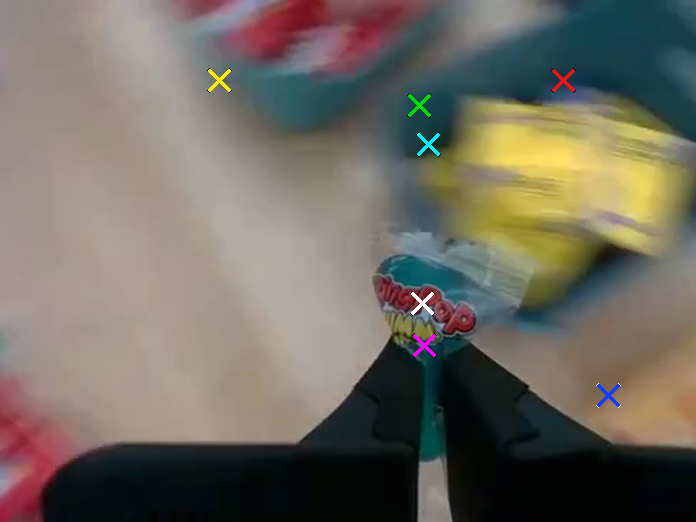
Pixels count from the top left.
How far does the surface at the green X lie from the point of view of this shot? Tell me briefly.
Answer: Approximately 25.1 cm.
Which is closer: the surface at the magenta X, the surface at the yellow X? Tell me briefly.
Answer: the surface at the magenta X
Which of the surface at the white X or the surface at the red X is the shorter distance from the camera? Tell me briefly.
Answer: It's the surface at the white X.
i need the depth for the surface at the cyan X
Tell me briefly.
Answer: It's roughly 28.6 cm from the lens.
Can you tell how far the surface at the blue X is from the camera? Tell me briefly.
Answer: 26.3 cm or so.
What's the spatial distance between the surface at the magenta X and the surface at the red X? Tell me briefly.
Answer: Straight line: 27.1 cm.
